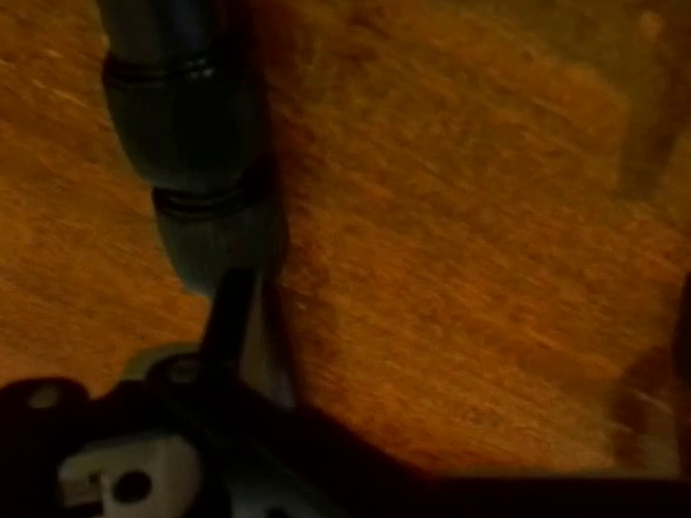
The vector from the pole at pixel (186, 110) to point (158, 295) has a length of 101 millimetres.
From where the picture was taken, the pole at pixel (186, 110) is about 160 millimetres away.
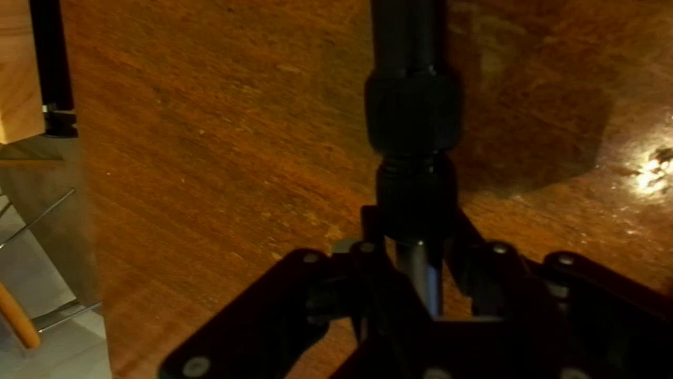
The vector from point (555, 268) to the pole at pixel (413, 113) has a length of 66 millimetres.
From where the picture was taken, point (211, 285) is about 295 millimetres away.
